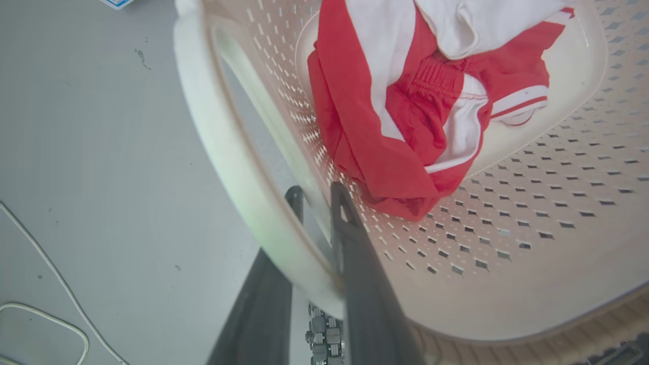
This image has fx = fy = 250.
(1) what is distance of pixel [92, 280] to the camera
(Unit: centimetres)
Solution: around 49.0 cm
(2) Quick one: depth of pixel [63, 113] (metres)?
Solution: around 0.432 m
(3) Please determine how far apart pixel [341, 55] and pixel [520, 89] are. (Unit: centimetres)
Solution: around 15.0 cm
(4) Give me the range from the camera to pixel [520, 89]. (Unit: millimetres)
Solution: around 191 mm
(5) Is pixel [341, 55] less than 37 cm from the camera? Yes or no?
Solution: yes
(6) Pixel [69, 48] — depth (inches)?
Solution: around 16.2 in
